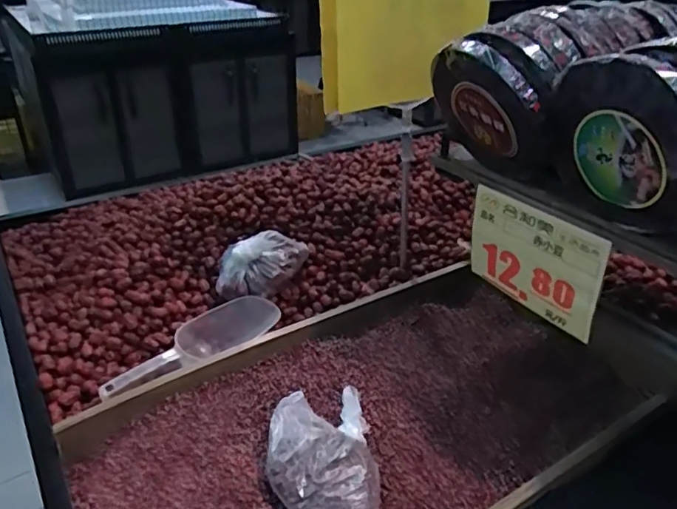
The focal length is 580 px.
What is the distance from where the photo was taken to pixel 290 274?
1.024m

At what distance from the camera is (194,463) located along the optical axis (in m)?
0.727

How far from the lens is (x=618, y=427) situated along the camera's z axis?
2.413ft

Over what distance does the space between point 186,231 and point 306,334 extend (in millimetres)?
361

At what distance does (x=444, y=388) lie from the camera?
841mm

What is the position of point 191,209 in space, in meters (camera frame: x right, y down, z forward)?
(-0.298, -0.090, 1.166)

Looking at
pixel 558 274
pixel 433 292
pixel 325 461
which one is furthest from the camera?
pixel 433 292

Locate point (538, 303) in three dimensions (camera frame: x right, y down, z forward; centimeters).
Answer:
(27.2, 6.7, 78.4)

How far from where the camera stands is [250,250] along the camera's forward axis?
39.54 inches

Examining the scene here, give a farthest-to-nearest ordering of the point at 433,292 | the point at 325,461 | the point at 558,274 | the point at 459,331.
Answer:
1. the point at 433,292
2. the point at 459,331
3. the point at 558,274
4. the point at 325,461

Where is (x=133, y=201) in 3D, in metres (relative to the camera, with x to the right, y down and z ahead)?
(-0.484, -0.125, 1.359)

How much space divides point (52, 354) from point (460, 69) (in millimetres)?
748

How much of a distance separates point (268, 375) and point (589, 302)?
458 mm

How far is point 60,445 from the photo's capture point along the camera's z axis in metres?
0.746

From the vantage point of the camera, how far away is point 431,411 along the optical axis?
80.5 centimetres

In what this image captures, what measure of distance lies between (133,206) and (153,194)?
0.174 ft

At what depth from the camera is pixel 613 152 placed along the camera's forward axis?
0.620 meters

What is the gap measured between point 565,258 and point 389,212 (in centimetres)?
48.6

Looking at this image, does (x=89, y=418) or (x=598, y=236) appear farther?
(x=89, y=418)

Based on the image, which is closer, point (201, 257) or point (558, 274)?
point (558, 274)

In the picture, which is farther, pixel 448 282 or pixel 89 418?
pixel 448 282

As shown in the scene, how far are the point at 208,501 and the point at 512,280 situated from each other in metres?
0.492

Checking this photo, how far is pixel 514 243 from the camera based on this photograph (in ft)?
2.596
